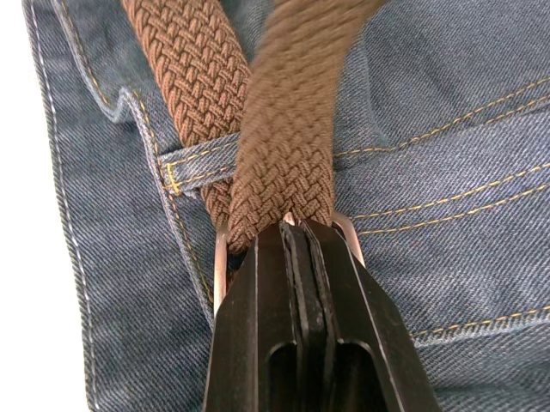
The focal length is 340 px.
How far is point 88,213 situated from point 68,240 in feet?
0.037

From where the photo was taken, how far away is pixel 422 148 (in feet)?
0.347

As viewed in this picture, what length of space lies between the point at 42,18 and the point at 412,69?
0.152 metres

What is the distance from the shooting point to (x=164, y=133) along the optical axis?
10.6 centimetres

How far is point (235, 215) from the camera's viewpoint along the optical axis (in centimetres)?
9.0

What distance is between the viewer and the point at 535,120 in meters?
0.105

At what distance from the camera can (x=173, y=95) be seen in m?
0.104

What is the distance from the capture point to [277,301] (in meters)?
0.061

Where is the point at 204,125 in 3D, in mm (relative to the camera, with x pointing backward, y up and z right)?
(-103, 24, -22)

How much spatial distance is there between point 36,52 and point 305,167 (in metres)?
0.125

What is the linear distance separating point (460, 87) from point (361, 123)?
5.0 cm

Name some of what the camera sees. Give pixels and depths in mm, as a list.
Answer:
- silver buckle (221, 257): 87 mm

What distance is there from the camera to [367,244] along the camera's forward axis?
0.100 metres

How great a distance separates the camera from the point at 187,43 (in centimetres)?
10.4

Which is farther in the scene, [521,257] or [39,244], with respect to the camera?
[39,244]

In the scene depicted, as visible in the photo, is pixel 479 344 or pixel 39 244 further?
pixel 39 244

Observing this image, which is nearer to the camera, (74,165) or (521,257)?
(521,257)

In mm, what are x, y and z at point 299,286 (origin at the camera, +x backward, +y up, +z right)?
(-64, -16, 5)
